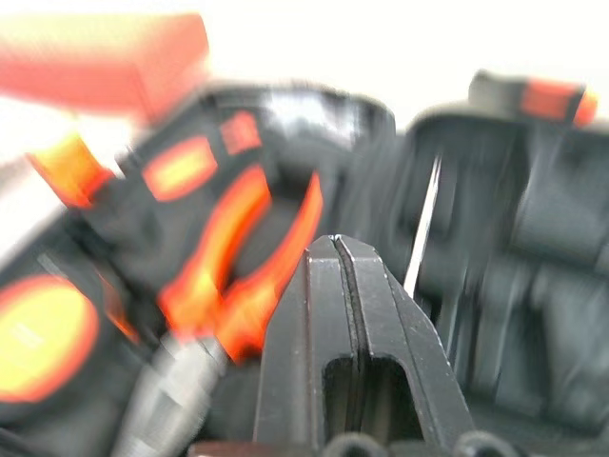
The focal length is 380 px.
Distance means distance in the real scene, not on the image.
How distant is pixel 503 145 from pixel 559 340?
0.410ft

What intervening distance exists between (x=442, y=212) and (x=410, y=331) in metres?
0.131

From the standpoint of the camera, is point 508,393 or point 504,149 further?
point 504,149

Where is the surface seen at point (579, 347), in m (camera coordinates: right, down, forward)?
(0.096, 0.042, 0.131)

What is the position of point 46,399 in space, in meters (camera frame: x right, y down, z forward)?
(-0.086, 0.056, 0.122)

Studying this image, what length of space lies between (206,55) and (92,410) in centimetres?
29.9

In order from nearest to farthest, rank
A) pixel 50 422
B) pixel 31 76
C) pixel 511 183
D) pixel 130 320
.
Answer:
pixel 50 422, pixel 130 320, pixel 511 183, pixel 31 76

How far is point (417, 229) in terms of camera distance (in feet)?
0.573

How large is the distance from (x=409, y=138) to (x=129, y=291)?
0.163 m

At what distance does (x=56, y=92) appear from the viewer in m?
0.300

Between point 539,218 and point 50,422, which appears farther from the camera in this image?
point 539,218

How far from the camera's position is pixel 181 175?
0.194 m

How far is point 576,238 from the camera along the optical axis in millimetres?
166

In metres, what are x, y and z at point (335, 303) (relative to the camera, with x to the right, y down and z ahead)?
(0.005, 0.013, 0.066)

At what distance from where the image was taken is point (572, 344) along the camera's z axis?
132mm

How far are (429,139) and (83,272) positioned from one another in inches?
7.54

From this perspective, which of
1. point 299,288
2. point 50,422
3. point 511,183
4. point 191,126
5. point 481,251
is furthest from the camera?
point 191,126

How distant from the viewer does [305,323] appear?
63 millimetres

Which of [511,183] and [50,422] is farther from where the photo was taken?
[511,183]

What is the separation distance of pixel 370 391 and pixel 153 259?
128mm

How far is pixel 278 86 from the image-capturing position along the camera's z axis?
260 mm

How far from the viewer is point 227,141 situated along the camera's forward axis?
8.61 inches

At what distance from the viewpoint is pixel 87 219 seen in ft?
0.579
